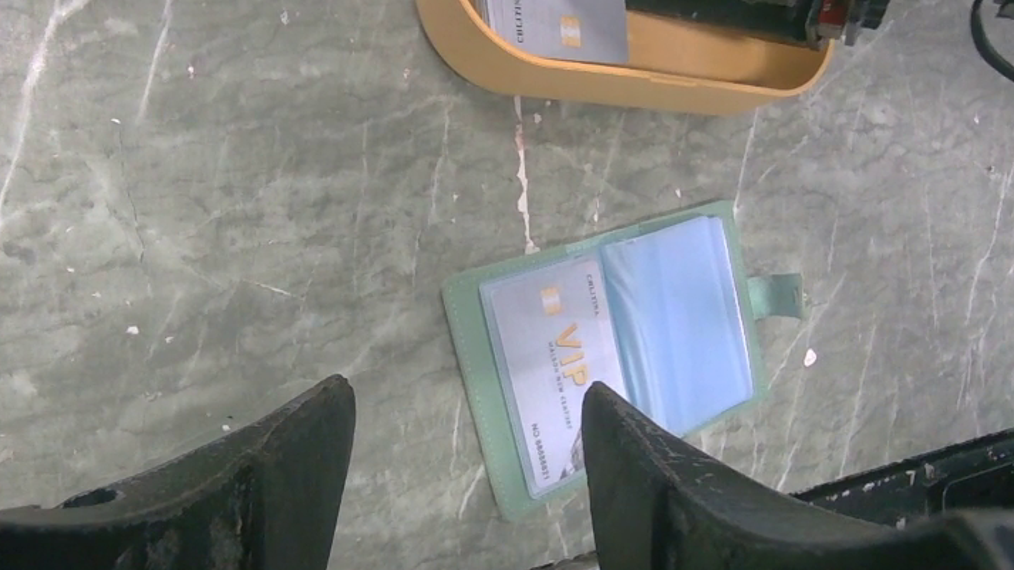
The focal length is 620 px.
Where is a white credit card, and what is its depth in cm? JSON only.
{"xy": [545, 304], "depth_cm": 25.5}
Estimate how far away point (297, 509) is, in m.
0.106
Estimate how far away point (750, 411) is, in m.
0.319
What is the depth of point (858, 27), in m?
0.207
